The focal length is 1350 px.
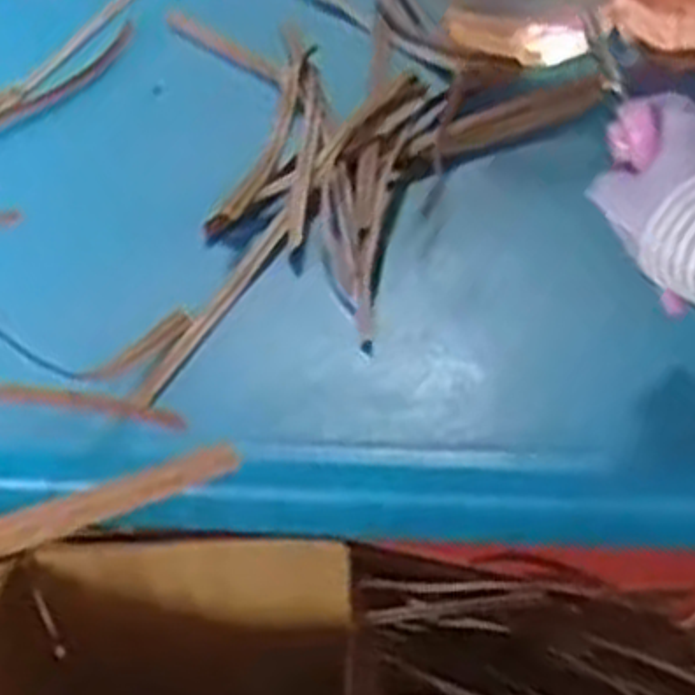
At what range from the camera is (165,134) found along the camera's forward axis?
2.967 feet

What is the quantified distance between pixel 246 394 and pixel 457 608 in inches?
15.39

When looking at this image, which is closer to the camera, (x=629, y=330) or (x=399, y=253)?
(x=629, y=330)

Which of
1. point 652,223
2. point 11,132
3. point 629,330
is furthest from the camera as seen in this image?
point 11,132

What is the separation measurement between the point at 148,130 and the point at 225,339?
10.53 inches

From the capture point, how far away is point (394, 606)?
1.008 meters

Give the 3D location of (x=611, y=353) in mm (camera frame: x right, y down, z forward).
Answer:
(124, 3, 632)

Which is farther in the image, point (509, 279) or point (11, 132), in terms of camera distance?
point (11, 132)

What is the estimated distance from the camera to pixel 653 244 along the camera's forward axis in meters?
0.541

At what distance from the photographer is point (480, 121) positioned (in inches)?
31.65

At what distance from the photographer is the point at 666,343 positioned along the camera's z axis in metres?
0.631

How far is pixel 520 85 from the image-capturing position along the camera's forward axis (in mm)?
829

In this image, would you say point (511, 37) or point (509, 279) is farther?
point (511, 37)

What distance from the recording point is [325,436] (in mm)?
645

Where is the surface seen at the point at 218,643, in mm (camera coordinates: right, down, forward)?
(-85, 195, 891)

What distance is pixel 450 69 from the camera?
2.812ft

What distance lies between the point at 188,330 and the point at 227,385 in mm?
43

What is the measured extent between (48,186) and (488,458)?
411 millimetres

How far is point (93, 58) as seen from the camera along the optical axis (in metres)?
0.941

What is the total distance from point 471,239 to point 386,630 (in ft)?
1.240

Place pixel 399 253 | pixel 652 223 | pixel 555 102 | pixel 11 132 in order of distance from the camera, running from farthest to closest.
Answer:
pixel 11 132, pixel 555 102, pixel 399 253, pixel 652 223

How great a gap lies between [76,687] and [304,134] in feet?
1.339

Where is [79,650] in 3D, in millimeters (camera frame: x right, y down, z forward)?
(-182, 207, 922)
